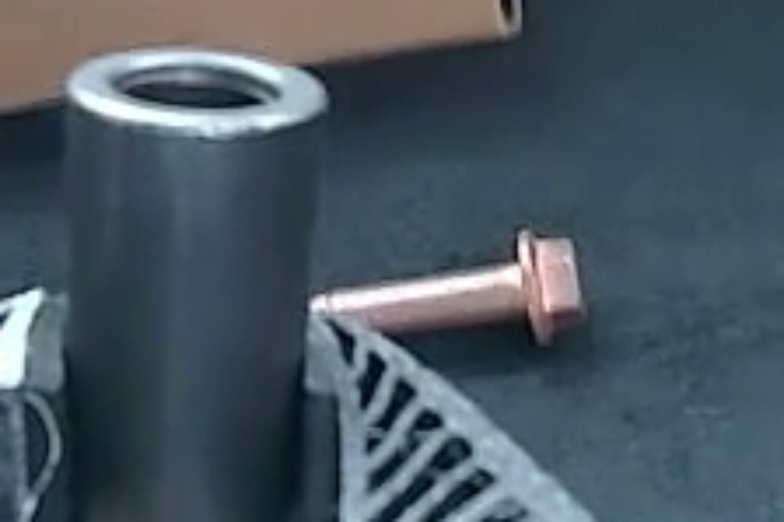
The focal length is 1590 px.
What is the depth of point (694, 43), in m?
0.331
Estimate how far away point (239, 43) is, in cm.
33.7
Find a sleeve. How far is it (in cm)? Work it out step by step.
Location: (190, 208)
Opposite edges: (71, 311), (306, 311)
Apparent size = 306 - 71 = 235 px
True size ≈ 1.8 cm
Depth = focal length * true size / apparent size = 1590 * 1.8 / 235 = 12.2 cm
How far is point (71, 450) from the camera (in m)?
0.127
